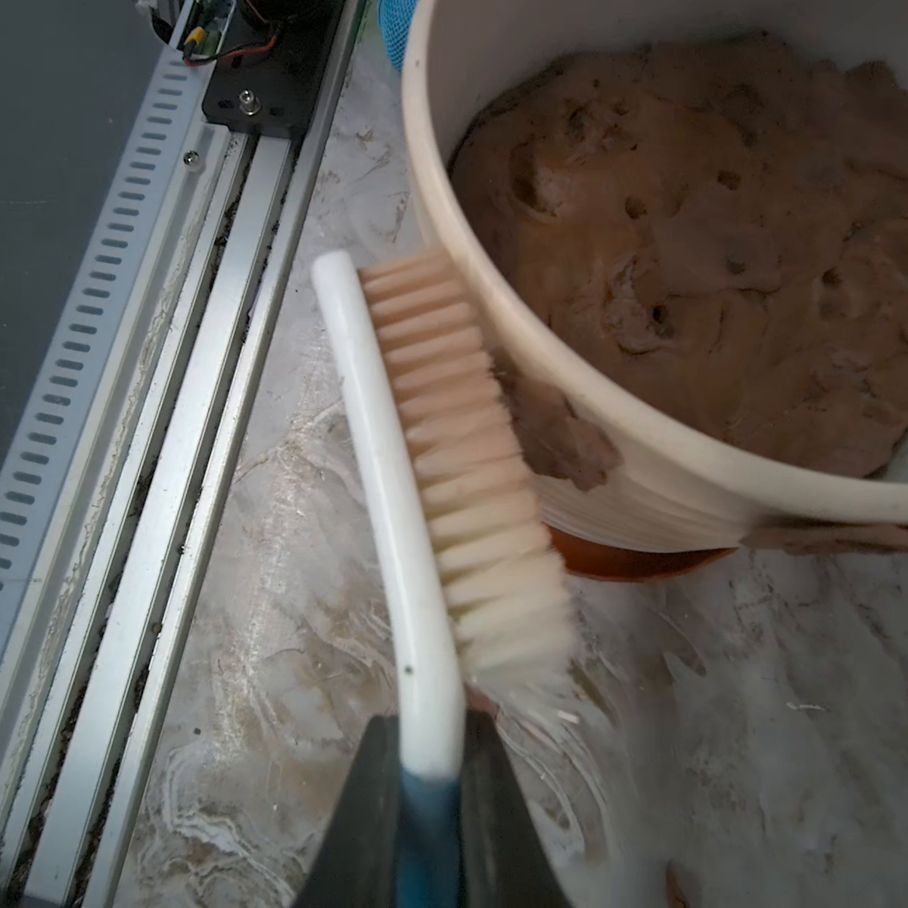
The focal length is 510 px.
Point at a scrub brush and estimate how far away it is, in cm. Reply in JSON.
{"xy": [480, 613], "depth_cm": 8.1}
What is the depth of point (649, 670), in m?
0.249
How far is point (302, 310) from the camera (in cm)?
30.4
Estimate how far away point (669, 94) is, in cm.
17.5
